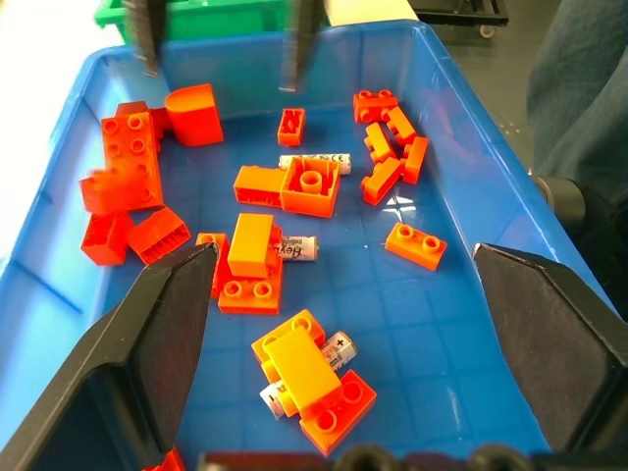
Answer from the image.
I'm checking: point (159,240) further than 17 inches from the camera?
No

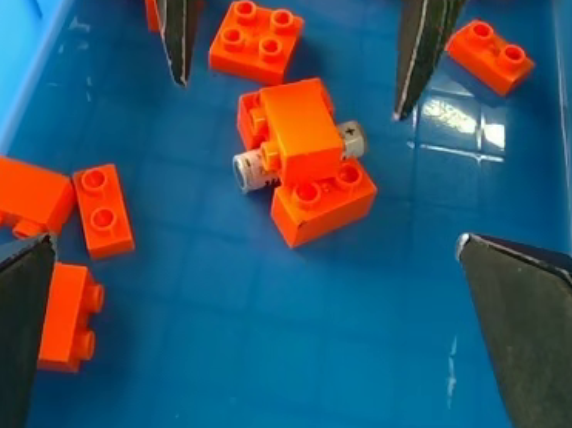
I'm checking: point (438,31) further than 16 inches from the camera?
No

